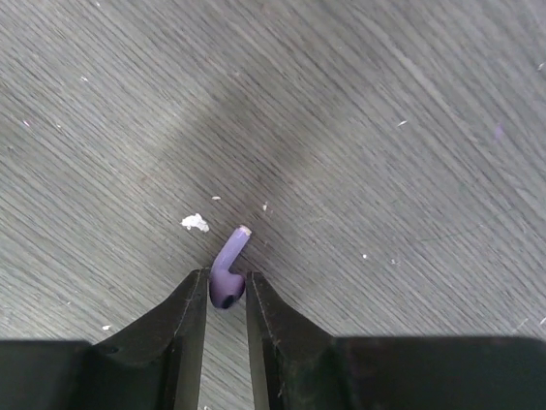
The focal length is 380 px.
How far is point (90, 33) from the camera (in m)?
0.123
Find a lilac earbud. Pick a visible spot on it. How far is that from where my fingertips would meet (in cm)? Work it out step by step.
Where the fingertips would meet: at (225, 278), depth ≈ 14.9 cm
Lilac earbud: at (227, 284), depth ≈ 14.7 cm
Ahead = object depth − fingertip depth = 14.7 − 14.9 = -0.2 cm
Right of the fingertips ≈ 0.1 cm
Down from the fingertips ≈ 0.2 cm
Distance = √(ahead² + right² + down²) = √((-0.2)² + 0.1² + 0.2²) = 0.3 cm
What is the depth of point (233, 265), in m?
0.152
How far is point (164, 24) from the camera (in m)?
0.122
